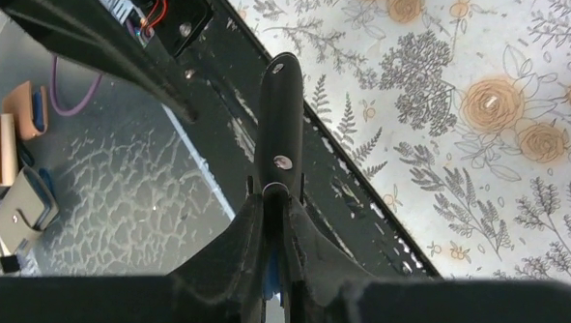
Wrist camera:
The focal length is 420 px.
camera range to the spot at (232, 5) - 43.0cm.
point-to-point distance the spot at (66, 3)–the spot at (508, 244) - 30.2cm.
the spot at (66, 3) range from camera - 12.4cm.
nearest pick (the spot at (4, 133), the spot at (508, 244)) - The spot at (508, 244).
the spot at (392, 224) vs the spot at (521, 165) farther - The spot at (392, 224).
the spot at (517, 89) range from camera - 29.6cm.
